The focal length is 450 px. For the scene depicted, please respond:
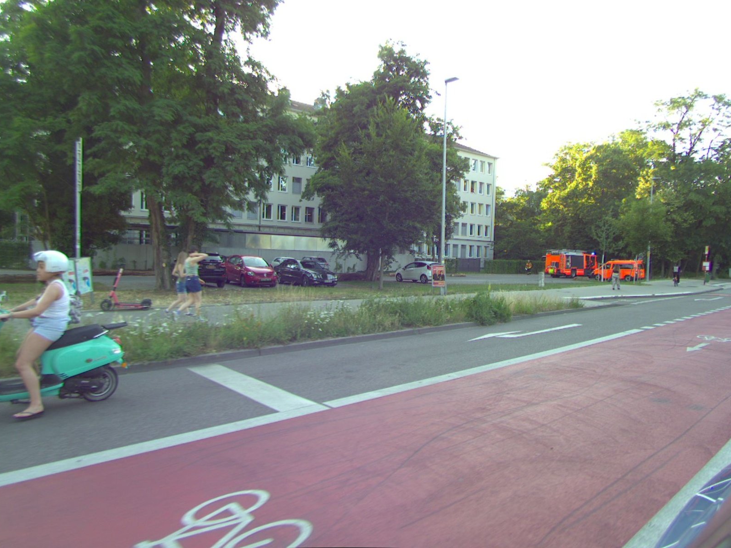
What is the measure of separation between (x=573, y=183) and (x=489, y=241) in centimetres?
1410

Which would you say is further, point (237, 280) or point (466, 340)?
point (237, 280)

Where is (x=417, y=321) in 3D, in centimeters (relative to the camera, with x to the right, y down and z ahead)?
(125, 110, 1107)

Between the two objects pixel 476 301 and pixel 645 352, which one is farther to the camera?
pixel 476 301

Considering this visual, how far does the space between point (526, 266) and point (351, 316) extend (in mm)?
57507

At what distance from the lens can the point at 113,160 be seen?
15435mm

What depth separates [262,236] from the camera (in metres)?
40.1

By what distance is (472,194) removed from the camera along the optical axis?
2754 inches

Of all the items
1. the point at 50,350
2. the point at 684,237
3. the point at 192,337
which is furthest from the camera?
the point at 684,237

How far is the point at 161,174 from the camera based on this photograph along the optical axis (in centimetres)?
1554

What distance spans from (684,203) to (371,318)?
194 ft

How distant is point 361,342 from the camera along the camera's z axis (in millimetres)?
9092

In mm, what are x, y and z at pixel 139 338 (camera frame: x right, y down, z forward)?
(-3627, 996, 7119)

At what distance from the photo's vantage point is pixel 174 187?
1532 centimetres

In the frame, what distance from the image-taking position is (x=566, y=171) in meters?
74.0

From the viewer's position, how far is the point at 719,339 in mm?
9827

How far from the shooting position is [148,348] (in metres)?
6.94

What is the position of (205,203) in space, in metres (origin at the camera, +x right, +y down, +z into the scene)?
(-6.18, -2.60, 17.23)

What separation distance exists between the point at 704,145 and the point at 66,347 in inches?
2583

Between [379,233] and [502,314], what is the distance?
8658 mm

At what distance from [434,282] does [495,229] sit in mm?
57620

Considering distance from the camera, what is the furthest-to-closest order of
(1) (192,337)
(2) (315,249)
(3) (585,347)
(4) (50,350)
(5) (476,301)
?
1. (2) (315,249)
2. (5) (476,301)
3. (3) (585,347)
4. (1) (192,337)
5. (4) (50,350)
